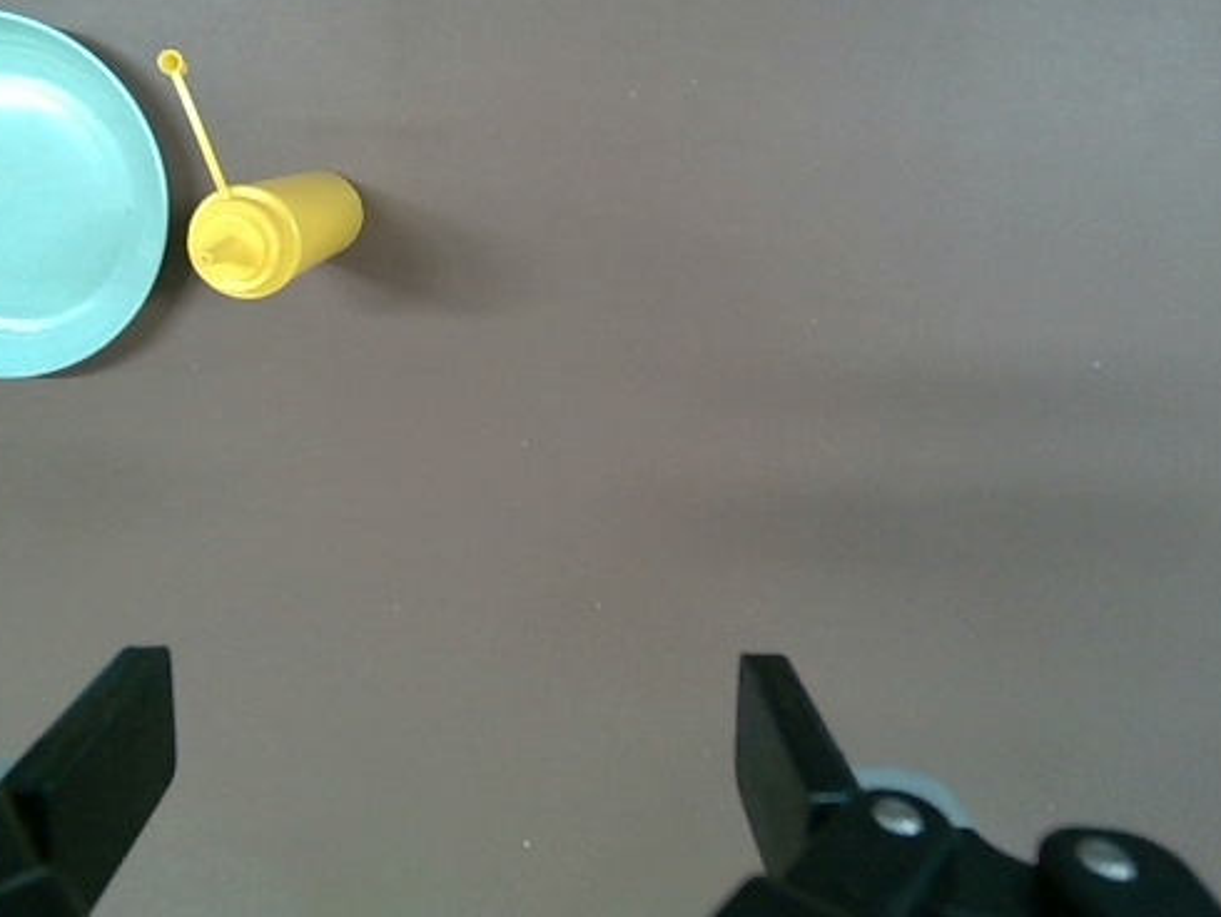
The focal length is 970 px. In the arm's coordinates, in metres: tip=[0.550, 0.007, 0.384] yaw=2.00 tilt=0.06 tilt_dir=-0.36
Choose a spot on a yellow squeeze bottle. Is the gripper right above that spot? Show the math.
Yellow squeeze bottle: pixel (277, 232)
Where the gripper would land: (531, 320)
Offset right in the picture ≈ -0.100 m
Offset up in the picture ≈ 0.059 m
Picture right, in the arm's axes = (cos(yaw), sin(yaw)) = (cos(2.00), sin(2.00)) = (-0.416, 0.909)
Picture up, in the arm's axes = (-sin(yaw), cos(yaw)) = (-0.909, -0.416)
Move = offset right · picture right + offset up · picture up = -0.100 · (-0.416, 0.909) + 0.059 · (-0.909, -0.416) = (-0.012, -0.115) m
Goal = tip + move = (0.550, 0.007) + (-0.012, -0.115) = (0.538, -0.108) m
Length of the move = √((-0.012)² + (-0.115)²) = 0.116 m
Lined up (within 0.02 m)? 0.116 ≥ 0.02, so no
